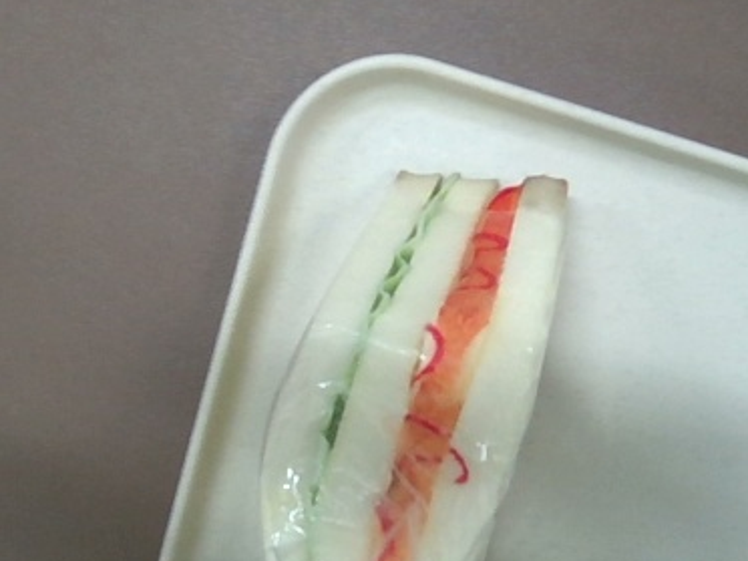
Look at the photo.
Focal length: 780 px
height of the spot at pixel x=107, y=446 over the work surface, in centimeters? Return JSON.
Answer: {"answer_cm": 0.0}
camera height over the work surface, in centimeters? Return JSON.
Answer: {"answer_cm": 21.7}
